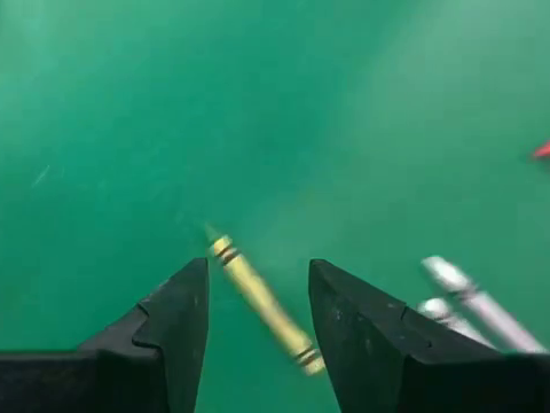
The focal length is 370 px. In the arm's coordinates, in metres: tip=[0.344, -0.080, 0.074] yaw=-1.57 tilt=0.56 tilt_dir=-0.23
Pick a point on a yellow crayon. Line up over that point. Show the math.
Yellow crayon: at (248, 280)
Where the gripper would land: (226, 278)
Offset right in the picture ≈ 0.011 m
Offset up in the picture ≈ -0.001 m
Picture right, in the arm's axes = (cos(yaw), sin(yaw)) = (cos(-1.57), sin(-1.57)) = (0.001, -1.000)
Picture up, in the arm's axes = (-sin(yaw), cos(yaw)) = (1.000, 0.001)
Move = offset right × picture right + offset up × picture up = 0.011 × (0.001, -1.000) + (-0.001) × (1.000, 0.001) = (-0.001, -0.011) m
New position = tip + move = (0.344, -0.080) + (-0.001, -0.011) = (0.343, -0.091) m
Length of the move = √((-0.001)² + (-0.011)²) = 0.011 m
Lined up before moving (within 0.02 m)? 0.011 < 0.02, so yes
